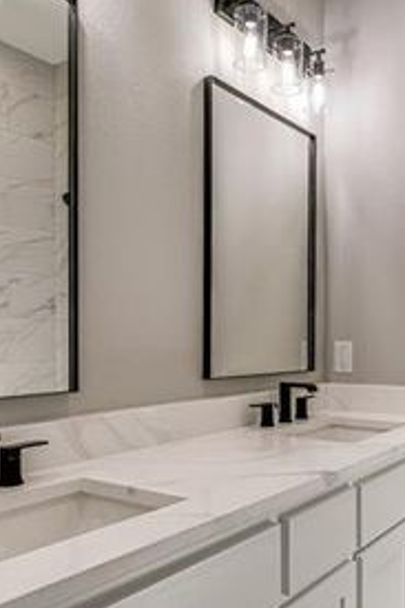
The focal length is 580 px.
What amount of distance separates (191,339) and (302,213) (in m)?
0.77

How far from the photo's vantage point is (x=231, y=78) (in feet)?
6.18

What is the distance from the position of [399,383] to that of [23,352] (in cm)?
132

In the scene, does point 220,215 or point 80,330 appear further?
point 220,215

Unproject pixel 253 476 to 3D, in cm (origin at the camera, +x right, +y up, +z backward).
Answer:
(11, -35, -115)

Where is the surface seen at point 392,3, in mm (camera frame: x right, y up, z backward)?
(712, 1107, -2146)

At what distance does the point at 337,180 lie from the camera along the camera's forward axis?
2.26 m

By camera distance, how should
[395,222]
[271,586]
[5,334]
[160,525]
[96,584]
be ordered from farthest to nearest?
[395,222], [5,334], [271,586], [160,525], [96,584]

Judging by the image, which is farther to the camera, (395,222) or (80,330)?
(395,222)

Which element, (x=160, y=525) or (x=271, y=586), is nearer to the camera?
(x=160, y=525)

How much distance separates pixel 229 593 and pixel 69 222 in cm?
85

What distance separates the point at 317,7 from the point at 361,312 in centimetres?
122

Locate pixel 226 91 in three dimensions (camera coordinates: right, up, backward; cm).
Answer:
(9, 64, -183)

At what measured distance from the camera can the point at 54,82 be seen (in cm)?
137

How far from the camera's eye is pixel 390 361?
2.06 meters

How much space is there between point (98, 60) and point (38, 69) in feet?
0.61

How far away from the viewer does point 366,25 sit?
2223mm

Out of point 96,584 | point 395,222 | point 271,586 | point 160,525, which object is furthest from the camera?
point 395,222

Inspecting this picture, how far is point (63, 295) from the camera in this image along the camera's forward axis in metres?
1.35

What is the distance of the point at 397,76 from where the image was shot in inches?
82.9

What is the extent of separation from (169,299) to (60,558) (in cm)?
93

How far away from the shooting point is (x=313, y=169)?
224 centimetres

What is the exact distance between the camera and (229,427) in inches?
70.3
